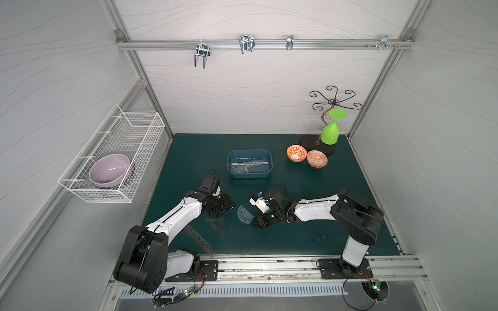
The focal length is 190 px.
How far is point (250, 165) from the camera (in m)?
1.074
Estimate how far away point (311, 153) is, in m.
1.088
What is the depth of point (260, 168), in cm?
107.5
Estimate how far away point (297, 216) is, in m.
0.664
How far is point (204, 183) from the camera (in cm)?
70.9
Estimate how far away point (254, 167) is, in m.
1.071
